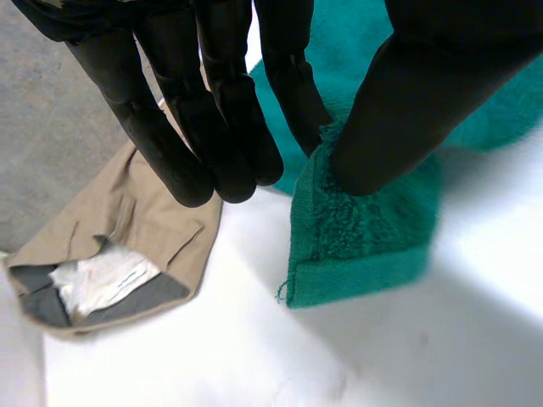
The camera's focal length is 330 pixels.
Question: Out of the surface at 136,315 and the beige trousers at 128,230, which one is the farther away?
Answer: the beige trousers at 128,230

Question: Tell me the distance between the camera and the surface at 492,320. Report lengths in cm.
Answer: around 17.7 cm

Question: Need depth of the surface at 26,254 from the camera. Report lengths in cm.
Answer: around 41.0 cm

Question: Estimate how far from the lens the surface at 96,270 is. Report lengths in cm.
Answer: around 39.0 cm

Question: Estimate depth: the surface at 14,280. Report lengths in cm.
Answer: around 41.6 cm

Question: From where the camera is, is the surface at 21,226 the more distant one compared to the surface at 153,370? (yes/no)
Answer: yes

